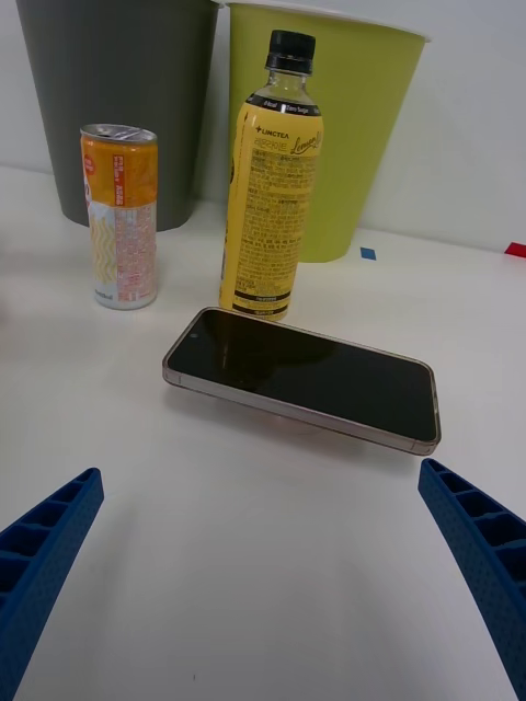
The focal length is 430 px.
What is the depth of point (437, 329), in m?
0.42
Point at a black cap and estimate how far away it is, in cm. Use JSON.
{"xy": [290, 50], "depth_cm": 27.1}
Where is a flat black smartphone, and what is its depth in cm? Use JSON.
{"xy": [302, 376], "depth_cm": 26.0}
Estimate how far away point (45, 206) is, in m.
0.52
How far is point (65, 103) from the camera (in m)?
0.41
